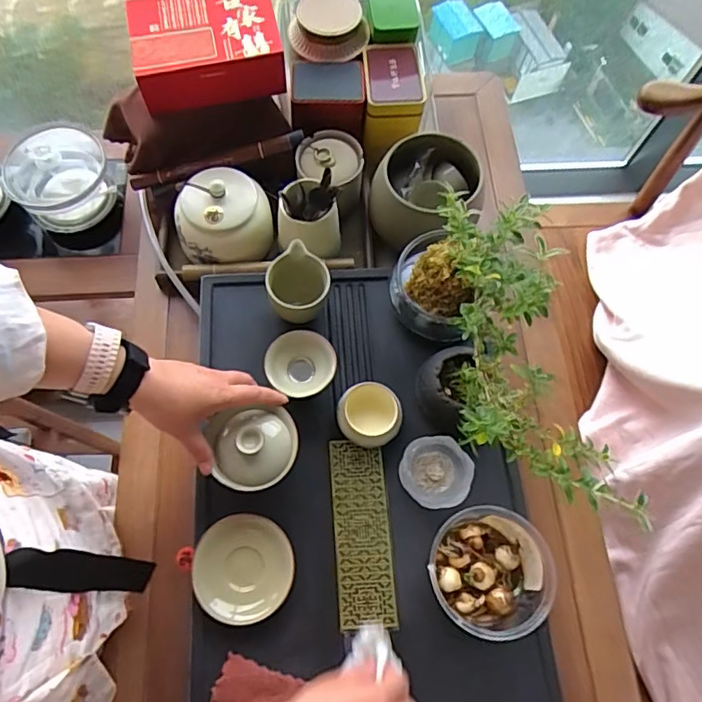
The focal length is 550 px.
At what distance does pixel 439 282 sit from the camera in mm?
623

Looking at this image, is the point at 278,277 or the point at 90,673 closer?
the point at 90,673

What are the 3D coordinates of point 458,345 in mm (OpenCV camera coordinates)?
(121, -6, 638)

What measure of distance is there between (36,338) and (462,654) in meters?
0.487

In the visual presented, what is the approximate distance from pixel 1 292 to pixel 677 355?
94.5 cm

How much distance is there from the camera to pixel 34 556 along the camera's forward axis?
0.354 m

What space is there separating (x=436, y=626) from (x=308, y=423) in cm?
25.1

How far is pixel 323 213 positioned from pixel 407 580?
1.429ft

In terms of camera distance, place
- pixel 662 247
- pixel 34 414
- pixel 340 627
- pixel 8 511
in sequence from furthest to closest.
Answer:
pixel 662 247
pixel 34 414
pixel 340 627
pixel 8 511

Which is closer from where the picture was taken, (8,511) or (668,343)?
(8,511)

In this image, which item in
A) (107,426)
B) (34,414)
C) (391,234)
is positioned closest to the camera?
(391,234)

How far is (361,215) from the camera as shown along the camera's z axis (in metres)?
0.811

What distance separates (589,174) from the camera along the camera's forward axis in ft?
5.433

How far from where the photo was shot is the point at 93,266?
87.2cm

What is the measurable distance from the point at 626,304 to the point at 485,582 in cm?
69.7

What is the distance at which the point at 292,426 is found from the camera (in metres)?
0.597

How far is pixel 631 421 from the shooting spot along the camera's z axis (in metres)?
0.979

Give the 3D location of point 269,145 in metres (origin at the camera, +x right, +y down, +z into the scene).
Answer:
(-0.111, -0.278, 0.734)

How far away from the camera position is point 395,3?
2.630 feet

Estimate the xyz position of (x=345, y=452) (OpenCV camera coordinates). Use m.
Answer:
(-0.009, 0.119, 0.652)

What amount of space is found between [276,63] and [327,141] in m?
0.116

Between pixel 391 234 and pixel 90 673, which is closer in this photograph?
pixel 90 673

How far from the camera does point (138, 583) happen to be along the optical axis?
556 millimetres
